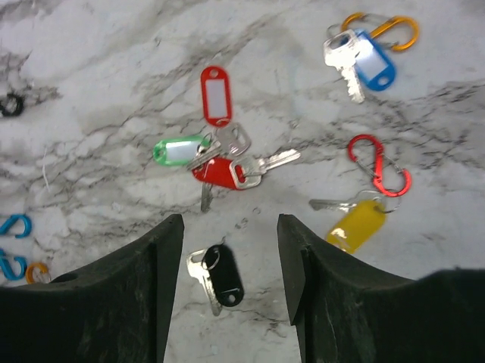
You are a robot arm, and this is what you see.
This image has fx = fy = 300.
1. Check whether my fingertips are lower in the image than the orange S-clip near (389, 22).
Yes.
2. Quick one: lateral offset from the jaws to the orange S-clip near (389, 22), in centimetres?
It's 11.2 cm right.
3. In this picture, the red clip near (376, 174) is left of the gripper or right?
Easy: right.
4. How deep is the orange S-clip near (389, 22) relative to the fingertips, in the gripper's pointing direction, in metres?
Estimated 0.137 m.
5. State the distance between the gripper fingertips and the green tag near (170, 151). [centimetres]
Approximately 11.6 cm.
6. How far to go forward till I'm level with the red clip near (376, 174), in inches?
Approximately 2.2 in.
